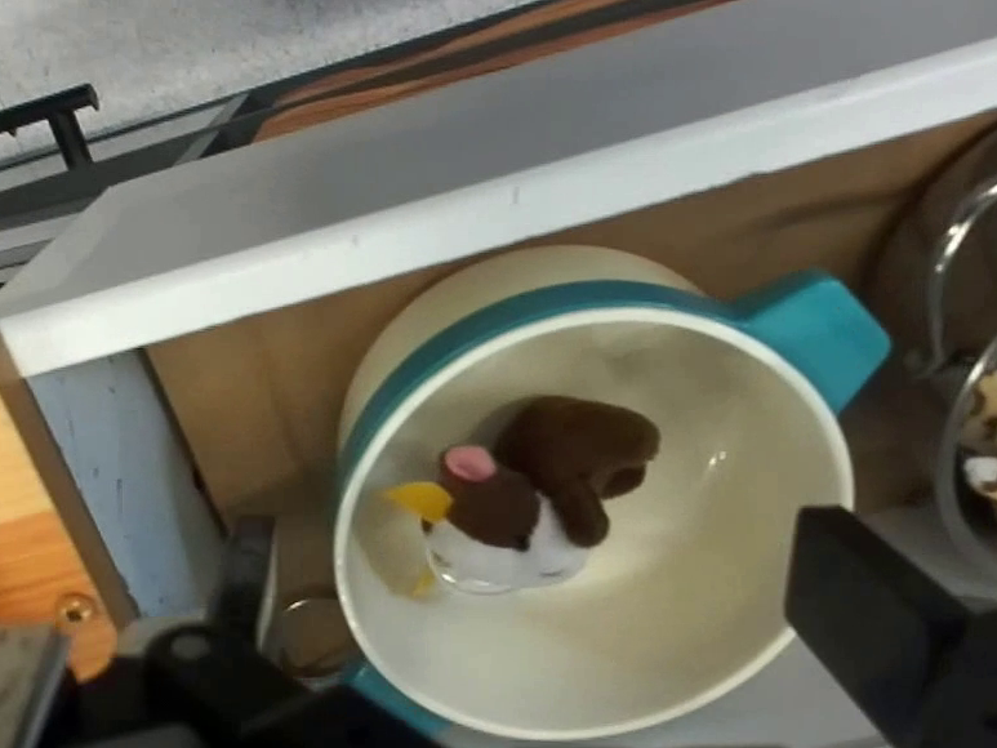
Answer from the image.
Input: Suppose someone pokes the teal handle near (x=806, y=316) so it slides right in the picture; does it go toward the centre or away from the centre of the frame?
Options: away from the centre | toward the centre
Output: away from the centre
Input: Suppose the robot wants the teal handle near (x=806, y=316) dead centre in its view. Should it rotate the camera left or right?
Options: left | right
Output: right
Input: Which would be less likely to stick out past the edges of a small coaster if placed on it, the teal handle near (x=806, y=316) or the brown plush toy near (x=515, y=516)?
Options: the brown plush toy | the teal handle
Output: the teal handle
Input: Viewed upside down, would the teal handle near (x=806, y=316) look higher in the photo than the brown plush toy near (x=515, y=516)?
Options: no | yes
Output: no
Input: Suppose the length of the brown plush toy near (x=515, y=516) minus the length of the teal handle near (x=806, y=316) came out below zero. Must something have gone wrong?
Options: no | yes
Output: yes
